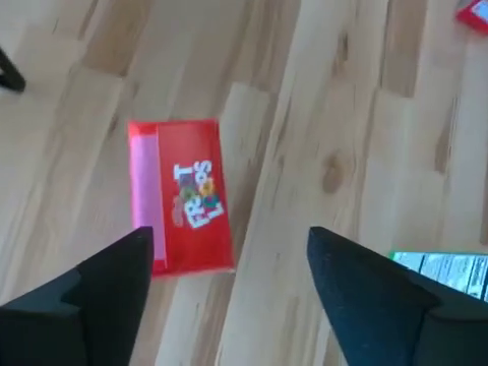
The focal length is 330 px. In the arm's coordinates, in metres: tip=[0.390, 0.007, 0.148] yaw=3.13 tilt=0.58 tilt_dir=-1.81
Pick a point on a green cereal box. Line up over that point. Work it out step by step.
Green cereal box: at (484, 275)
Going straight down, the gripper lands at: (216, 247)
Gap right in the image ≈ 0.174 m
Gap up in the image ≈ -0.015 m
Image right, in the arm's axes = (cos(yaw), sin(yaw)) = (cos(3.13), sin(3.13)) = (-1.000, 0.012)
Image up, in the arm's axes = (-sin(yaw), cos(yaw)) = (-0.012, -1.000)
Move = gap right × image right + gap up × image up = 0.174 × (-1.000, 0.012) + (-0.015) × (-0.012, -1.000) = (-0.174, 0.017) m
New position = tip + move = (0.390, 0.007) + (-0.174, 0.017) = (0.216, 0.024) m
Distance to move = √((-0.174)² + 0.017²) = 0.175 m
Lined up to begin with (within 0.02 m)? 0.175 ≥ 0.02, so no
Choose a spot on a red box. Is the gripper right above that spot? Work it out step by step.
Red box: at (179, 204)
Going straight down, the gripper lands at: (216, 247)
Gap right in the image ≈ -0.016 m
Gap up in the image ≈ 0.019 m
Image right, in the arm's axes = (cos(yaw), sin(yaw)) = (cos(3.13), sin(3.13)) = (-1.000, 0.012)
Image up, in the arm's axes = (-sin(yaw), cos(yaw)) = (-0.012, -1.000)
Move = gap right × image right + gap up × image up = -0.016 × (-1.000, 0.012) + 0.019 × (-0.012, -1.000) = (0.016, -0.019) m
New position = tip + move = (0.390, 0.007) + (0.016, -0.019) = (0.406, -0.012) m
Distance to move = √(0.016² + (-0.019)²) = 0.025 m
Lined up (within 0.02 m)? 0.025 ≥ 0.02, so no
